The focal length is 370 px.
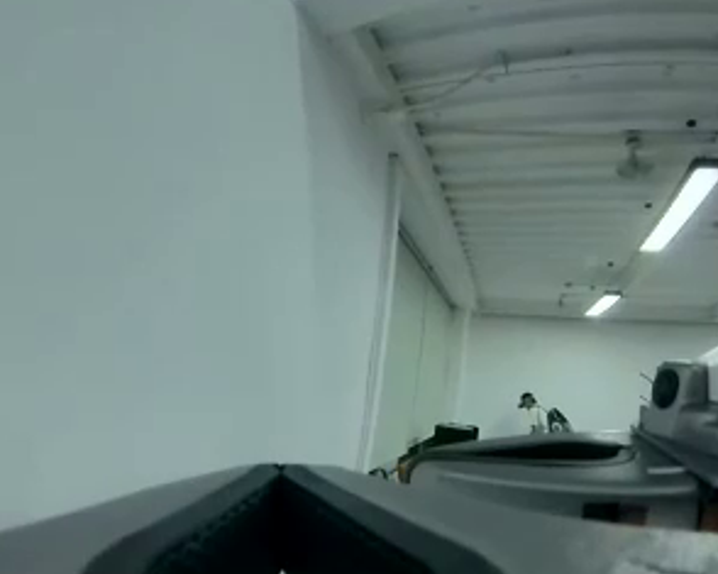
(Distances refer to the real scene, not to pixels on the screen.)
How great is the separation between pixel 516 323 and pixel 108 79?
541.0cm

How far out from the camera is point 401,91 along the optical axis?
1856 mm

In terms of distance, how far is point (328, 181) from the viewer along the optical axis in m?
1.351

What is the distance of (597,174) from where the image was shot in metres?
2.268

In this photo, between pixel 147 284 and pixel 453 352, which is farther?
pixel 453 352

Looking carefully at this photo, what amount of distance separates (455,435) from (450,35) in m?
3.051

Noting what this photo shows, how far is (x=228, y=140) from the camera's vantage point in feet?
2.743

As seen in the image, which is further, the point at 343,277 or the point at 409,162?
the point at 409,162

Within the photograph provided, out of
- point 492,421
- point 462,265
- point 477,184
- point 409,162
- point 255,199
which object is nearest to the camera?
point 255,199

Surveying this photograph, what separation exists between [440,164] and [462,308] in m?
2.998

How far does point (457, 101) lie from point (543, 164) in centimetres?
79.5

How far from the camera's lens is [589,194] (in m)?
2.482

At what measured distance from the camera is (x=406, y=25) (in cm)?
147.2

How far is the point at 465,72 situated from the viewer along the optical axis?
1692 mm

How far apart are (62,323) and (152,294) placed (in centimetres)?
19.6

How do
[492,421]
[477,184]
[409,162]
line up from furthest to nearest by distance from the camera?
[492,421] → [477,184] → [409,162]

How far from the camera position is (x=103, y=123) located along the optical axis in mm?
518

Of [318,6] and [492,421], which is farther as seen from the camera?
[492,421]

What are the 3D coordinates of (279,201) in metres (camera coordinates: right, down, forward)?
(-0.229, -0.255, 1.053)

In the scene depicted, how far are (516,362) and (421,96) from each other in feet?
13.444

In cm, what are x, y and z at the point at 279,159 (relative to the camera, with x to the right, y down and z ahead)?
(-22.7, -38.3, 104.7)

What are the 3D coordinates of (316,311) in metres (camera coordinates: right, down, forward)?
(-0.146, 0.086, 1.276)

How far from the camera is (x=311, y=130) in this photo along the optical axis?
4.008ft
